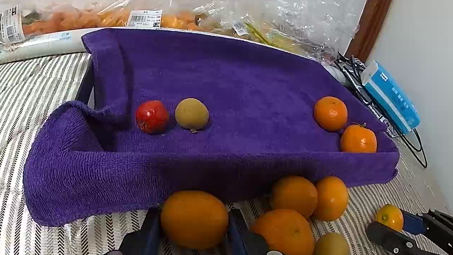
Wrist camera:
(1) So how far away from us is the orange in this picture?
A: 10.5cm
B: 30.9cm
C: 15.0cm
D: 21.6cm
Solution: A
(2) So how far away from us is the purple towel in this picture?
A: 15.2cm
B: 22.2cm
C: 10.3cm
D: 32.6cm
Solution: B
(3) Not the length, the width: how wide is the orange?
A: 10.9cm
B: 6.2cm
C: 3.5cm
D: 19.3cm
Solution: C
